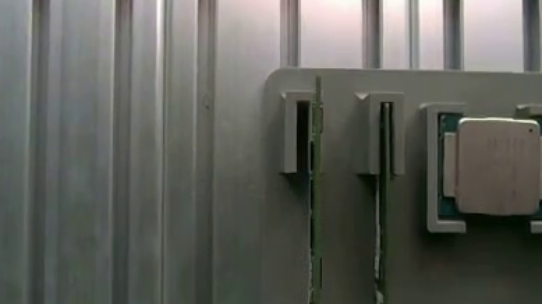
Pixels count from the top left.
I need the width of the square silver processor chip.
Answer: It measures about 3.9 centimeters.
